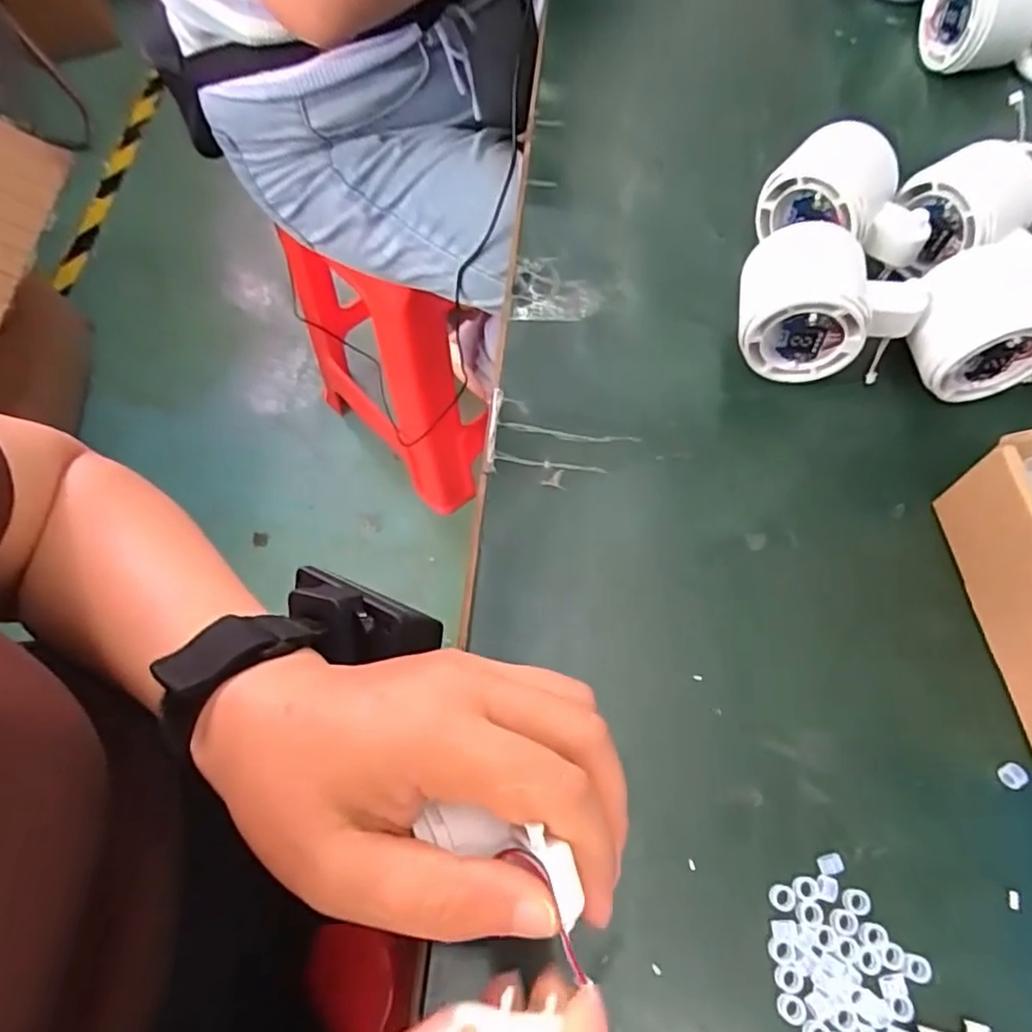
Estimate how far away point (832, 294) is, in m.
0.292
